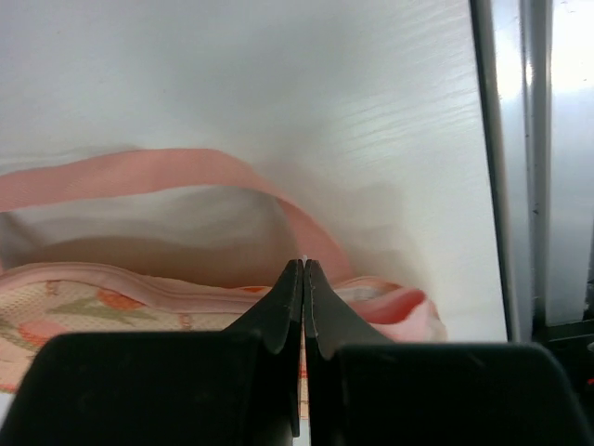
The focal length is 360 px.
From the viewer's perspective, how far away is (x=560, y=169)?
16.2 centimetres

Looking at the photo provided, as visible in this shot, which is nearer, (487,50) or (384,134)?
(487,50)

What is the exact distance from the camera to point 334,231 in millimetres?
195

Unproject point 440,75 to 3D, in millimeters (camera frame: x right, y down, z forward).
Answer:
(53, -57, 138)

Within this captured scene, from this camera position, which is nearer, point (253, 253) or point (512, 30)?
point (512, 30)

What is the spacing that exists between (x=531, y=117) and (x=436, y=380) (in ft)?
0.501

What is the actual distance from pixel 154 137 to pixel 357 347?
154 millimetres

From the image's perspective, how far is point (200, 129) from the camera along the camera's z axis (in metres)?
0.158

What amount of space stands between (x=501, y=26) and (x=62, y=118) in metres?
0.179

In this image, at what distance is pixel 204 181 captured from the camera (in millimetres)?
176

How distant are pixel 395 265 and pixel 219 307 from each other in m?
0.102

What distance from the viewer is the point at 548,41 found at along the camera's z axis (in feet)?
0.418

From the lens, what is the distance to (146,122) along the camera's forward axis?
0.513ft

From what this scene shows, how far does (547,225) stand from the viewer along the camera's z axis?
0.184 m

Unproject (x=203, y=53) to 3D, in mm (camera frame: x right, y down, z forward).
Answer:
(-37, -64, 136)

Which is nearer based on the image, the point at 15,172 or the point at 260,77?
the point at 260,77

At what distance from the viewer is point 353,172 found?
0.170 m

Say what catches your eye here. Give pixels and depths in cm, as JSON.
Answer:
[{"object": "pink strap", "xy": [167, 170], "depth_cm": 17.2}]
